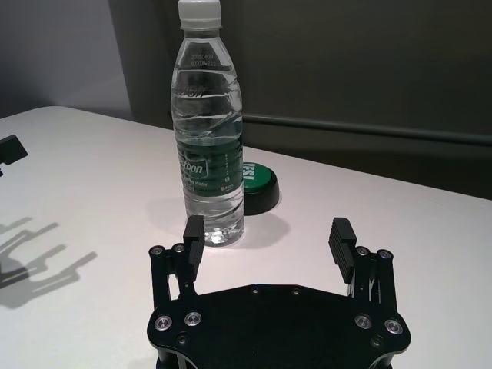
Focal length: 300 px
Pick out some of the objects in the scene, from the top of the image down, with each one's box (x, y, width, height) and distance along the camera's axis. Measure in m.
- clear plastic water bottle: [171, 0, 73, 246], 0.242 m
- green and black button: [243, 162, 37, 53], 0.371 m

